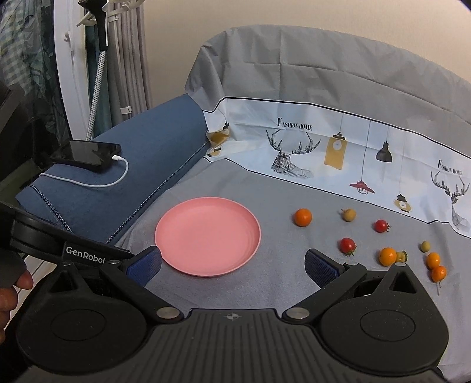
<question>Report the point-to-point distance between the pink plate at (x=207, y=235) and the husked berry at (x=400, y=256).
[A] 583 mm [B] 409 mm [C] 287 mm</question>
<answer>B</answer>
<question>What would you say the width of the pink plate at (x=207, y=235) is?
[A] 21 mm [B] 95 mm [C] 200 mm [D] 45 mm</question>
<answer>C</answer>
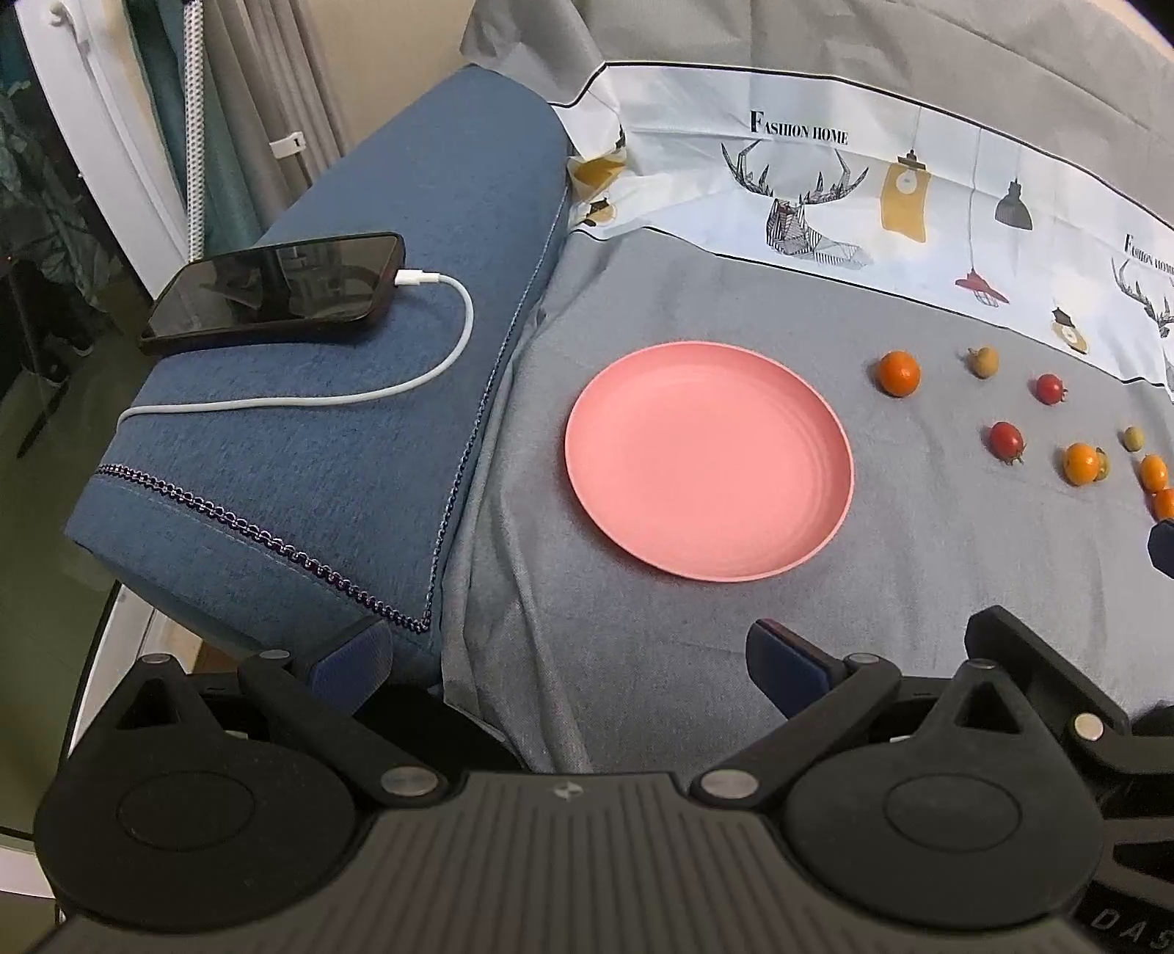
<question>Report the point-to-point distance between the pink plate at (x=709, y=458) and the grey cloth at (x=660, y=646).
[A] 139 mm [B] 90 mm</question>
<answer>A</answer>
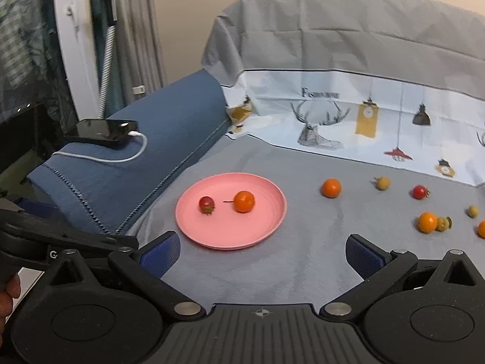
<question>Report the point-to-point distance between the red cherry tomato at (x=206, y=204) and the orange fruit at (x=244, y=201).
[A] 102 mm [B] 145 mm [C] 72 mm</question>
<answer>C</answer>
